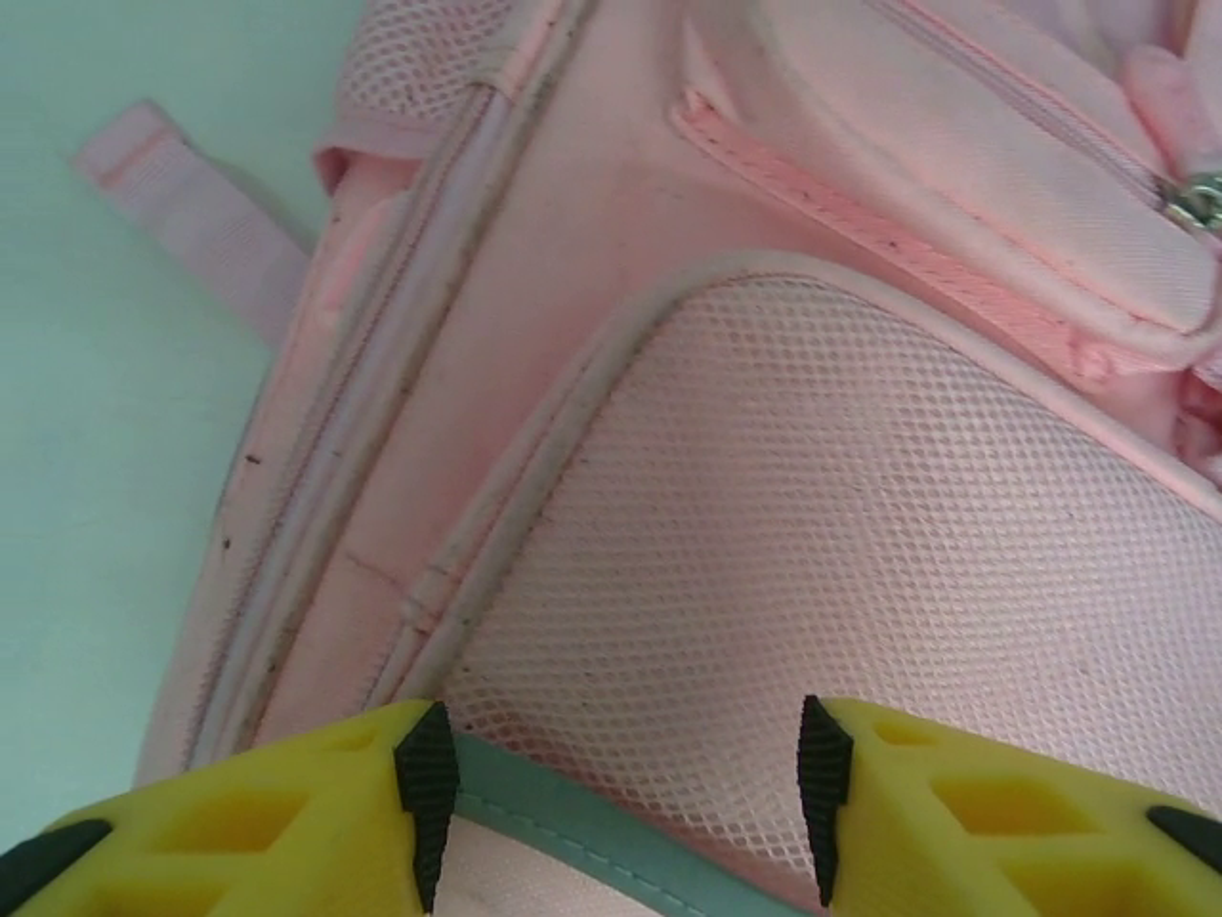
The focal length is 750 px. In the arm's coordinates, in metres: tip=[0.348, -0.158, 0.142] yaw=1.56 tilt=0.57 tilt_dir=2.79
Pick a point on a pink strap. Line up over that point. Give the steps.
Pink strap: pixel (193, 213)
Where the gripper would land: (610, 717)
Gap right in the image ≈ -0.092 m
Gap up in the image ≈ 0.111 m
Image right, in the arm's axes = (cos(yaw), sin(yaw)) = (cos(1.56), sin(1.56)) = (0.011, 1.000)
Image up, in the arm's axes = (-sin(yaw), cos(yaw)) = (-1.000, 0.011)
Move = gap right * image right + gap up * image up = -0.092 * (0.011, 1.000) + 0.111 * (-1.000, 0.011) = (-0.112, -0.091) m
New position = tip + move = (0.348, -0.158) + (-0.112, -0.091) = (0.236, -0.249) m
Distance to move = sqrt((-0.112)^2 + (-0.091)^2) = 0.144 m
Lined up before the move (within 0.02 m)? 0.144 >= 0.02, so no
